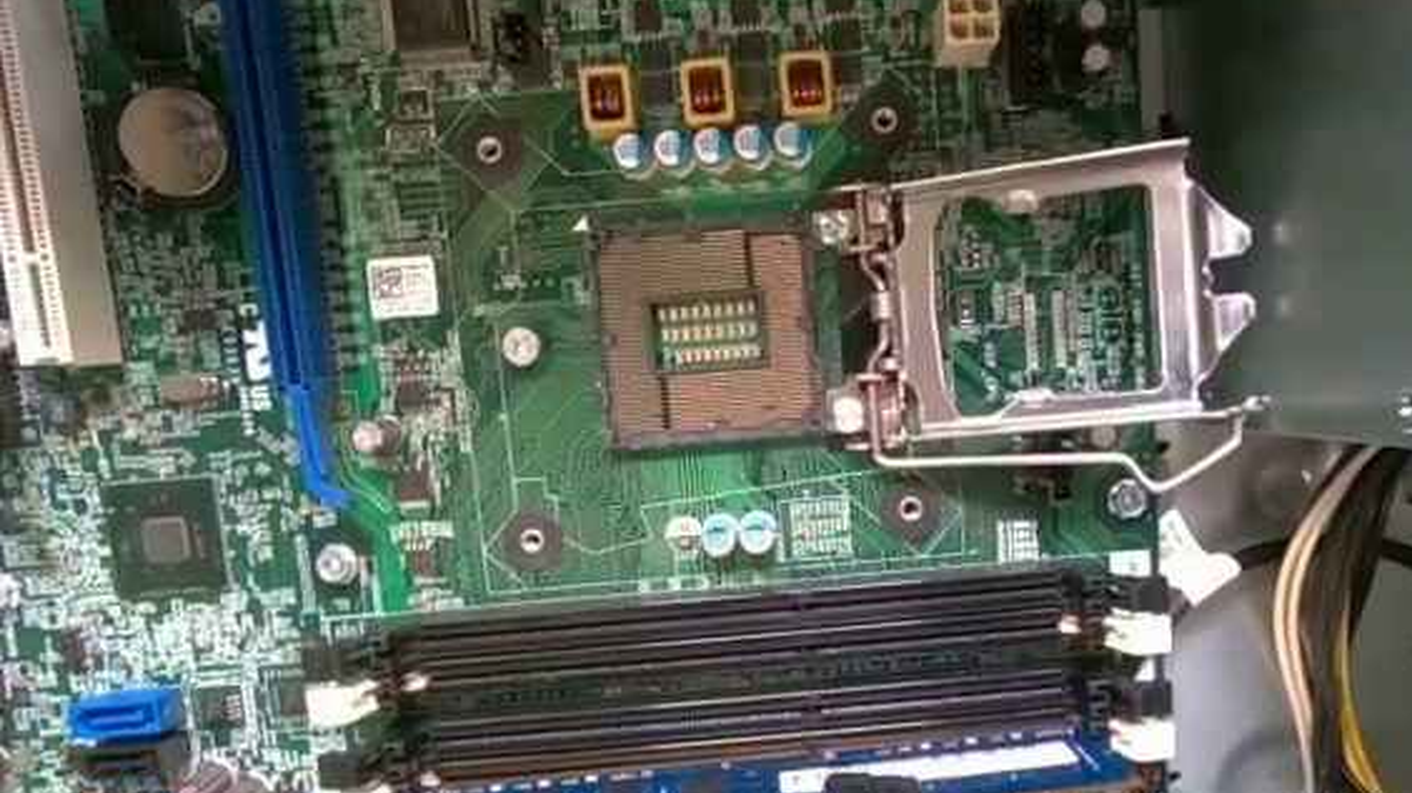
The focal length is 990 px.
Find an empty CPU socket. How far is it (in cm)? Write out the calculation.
Position in the image: (712, 333)
Edge pixels: (697, 230), (716, 439)
Apparent size = √((716 − 697)² + (439 − 230)²) = 210 px
Physical size ≈ 4.0 cm
Distance = focal length × physical size ÷ apparent size = 990 × 4.0 ÷ 210 = 18.9 cm
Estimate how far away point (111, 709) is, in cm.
19.2
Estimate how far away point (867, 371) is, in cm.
19.0
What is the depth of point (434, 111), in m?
0.186
